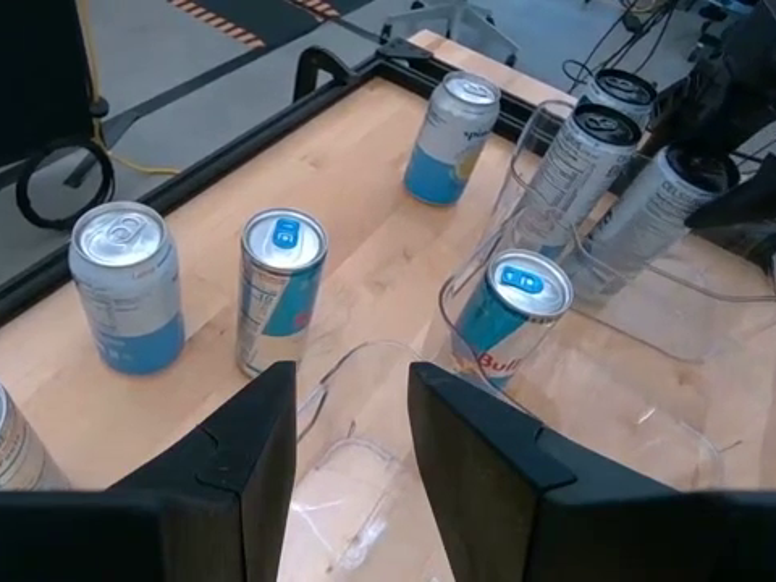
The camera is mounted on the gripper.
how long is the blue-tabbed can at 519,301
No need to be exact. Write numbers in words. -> nine centimetres
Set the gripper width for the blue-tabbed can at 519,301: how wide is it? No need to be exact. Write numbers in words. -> five centimetres
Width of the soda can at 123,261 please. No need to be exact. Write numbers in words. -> six centimetres
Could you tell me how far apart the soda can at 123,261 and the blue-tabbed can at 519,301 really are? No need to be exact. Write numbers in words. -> twenty-three centimetres
